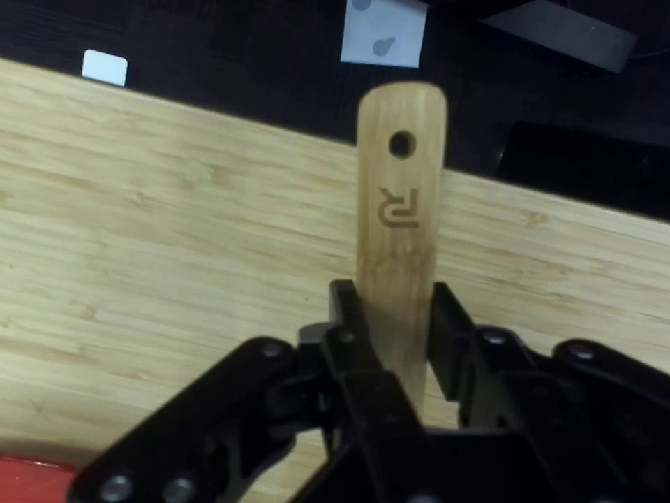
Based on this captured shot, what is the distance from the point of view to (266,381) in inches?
4.23

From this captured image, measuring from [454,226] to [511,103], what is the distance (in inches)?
35.60

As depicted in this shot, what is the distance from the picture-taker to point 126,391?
0.26 meters

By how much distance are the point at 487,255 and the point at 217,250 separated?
0.420 ft

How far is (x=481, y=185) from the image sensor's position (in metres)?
0.24

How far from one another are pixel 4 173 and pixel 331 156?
0.15 meters

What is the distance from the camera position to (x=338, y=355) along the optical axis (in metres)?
0.12

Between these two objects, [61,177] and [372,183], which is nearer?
[372,183]

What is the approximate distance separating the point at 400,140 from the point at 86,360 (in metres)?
0.20

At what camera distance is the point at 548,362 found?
12.7 centimetres

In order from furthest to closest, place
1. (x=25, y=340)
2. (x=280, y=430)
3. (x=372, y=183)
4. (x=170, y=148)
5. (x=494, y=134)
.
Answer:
(x=494, y=134) → (x=25, y=340) → (x=170, y=148) → (x=372, y=183) → (x=280, y=430)

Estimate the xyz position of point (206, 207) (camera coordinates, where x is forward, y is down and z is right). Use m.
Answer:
(0.232, -0.020, -0.059)

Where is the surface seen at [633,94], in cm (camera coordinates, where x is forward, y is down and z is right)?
(108.0, -31.7, 60.2)

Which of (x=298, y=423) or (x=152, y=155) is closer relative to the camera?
(x=298, y=423)

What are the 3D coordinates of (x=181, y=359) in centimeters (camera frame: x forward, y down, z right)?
(25.8, 5.6, -7.9)

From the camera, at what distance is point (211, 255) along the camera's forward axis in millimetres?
241

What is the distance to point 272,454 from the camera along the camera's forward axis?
0.386 feet

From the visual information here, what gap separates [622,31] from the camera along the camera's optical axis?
3.285 feet

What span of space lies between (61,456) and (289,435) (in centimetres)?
21.8

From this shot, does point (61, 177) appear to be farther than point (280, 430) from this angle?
Yes

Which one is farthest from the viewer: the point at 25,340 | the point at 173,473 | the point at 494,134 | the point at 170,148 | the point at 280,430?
the point at 494,134

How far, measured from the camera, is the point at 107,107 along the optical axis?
0.706ft

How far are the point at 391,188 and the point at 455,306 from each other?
1.52 inches
